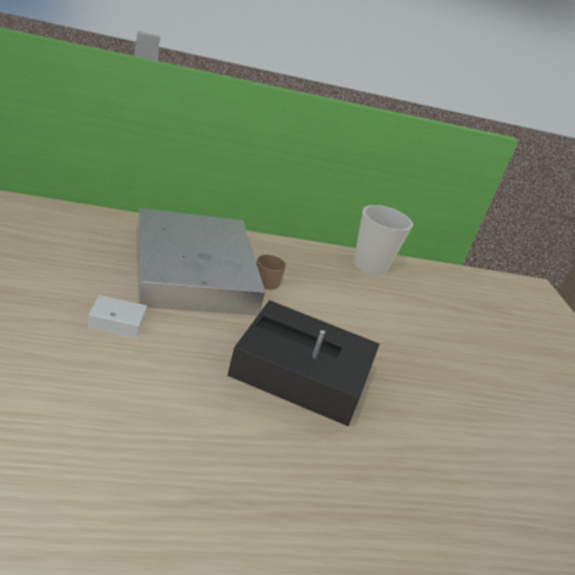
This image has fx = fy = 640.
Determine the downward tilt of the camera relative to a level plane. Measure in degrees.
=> 31
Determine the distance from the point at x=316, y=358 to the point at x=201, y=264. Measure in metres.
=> 0.239
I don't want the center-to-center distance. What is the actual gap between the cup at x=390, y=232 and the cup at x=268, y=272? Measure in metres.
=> 0.167
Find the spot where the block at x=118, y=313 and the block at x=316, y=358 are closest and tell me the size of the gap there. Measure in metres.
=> 0.129
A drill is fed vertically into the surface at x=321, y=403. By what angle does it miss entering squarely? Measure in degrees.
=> 90
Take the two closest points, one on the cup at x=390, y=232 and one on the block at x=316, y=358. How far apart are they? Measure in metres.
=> 0.259
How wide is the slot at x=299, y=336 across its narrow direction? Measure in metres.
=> 0.029
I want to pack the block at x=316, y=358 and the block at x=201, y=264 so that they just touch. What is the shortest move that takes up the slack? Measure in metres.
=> 0.025
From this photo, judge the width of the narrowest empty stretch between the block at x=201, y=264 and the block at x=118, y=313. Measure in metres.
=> 0.022
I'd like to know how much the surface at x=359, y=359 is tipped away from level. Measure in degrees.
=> 0
